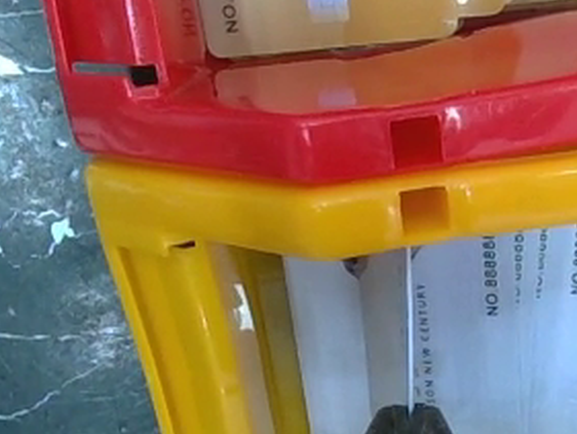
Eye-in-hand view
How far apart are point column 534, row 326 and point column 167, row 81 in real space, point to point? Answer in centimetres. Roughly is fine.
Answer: 10
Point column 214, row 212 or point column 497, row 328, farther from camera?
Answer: point column 497, row 328
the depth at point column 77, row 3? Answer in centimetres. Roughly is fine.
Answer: 15
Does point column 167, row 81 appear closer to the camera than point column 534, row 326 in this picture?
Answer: Yes
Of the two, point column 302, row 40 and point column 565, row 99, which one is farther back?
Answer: point column 302, row 40
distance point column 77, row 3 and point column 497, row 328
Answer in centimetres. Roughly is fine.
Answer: 11
